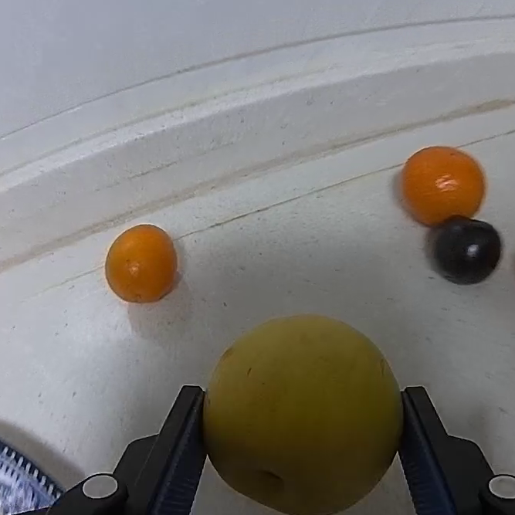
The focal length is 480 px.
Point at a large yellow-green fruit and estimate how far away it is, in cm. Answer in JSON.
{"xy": [304, 417], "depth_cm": 9.6}
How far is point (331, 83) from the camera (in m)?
0.232
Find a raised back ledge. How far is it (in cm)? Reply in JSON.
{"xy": [230, 122], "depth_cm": 22.4}
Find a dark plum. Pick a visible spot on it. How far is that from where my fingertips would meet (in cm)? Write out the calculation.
Where the fingertips would meet: pixel (300, 400), depth ≈ 13.1 cm
Dark plum: pixel (464, 249), depth ≈ 18.3 cm
Ahead = object depth − fingertip depth = 18.3 − 13.1 = 5.2 cm
Right of the fingertips ≈ 6.6 cm
Down from the fingertips ≈ -4.6 cm
Total distance = √(ahead² + right² + down²) = √(5.2² + 6.6² + (-4.6)²) = 9.6 cm
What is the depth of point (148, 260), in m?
0.183
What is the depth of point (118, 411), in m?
0.166
